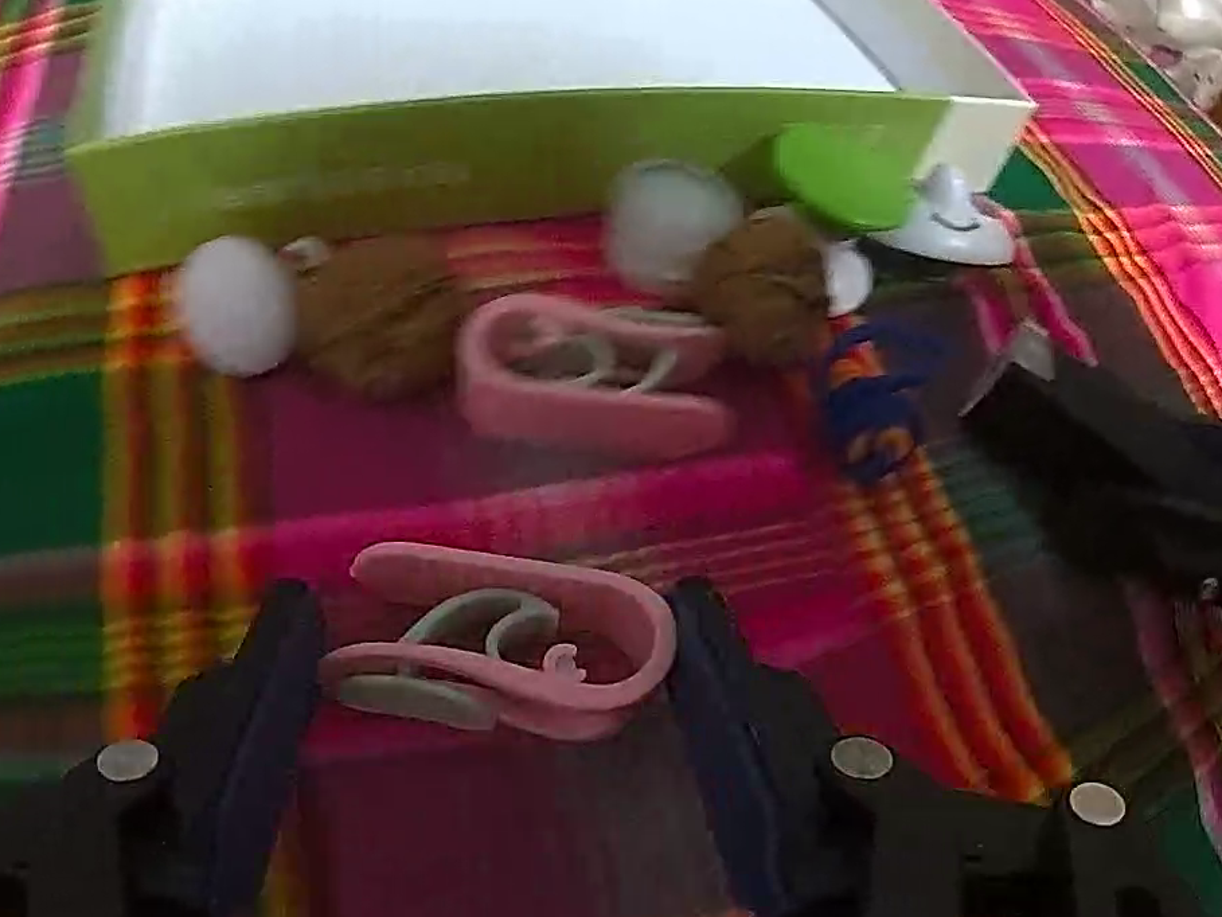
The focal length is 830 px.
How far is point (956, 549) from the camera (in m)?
0.143
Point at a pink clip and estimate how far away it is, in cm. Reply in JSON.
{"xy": [420, 681], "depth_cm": 10.8}
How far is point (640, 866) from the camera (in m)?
0.107
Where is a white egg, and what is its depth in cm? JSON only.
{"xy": [233, 292], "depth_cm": 14.0}
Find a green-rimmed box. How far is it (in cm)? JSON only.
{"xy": [367, 49], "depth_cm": 22.3}
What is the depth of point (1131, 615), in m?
0.134
